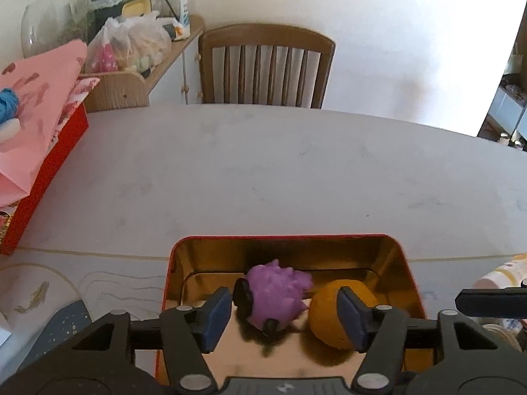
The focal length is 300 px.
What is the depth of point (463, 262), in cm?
30.4
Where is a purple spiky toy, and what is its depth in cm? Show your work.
Position in the image: (276, 295)
Edges: (247, 319), (297, 270)
Size in pixels = √((297 - 247)² + (319 - 270)²) = 70 px
Real size ≈ 5.3 cm
Distance = focal length · real size / size in pixels = 300 · 5.3 / 70 = 22.7 cm
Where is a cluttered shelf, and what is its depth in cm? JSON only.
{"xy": [135, 45], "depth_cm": 47.5}
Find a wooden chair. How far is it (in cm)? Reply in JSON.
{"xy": [267, 35], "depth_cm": 85.9}
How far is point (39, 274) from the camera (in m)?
0.24
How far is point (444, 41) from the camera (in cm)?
91.2
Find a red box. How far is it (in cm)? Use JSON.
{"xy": [46, 170], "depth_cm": 31.5}
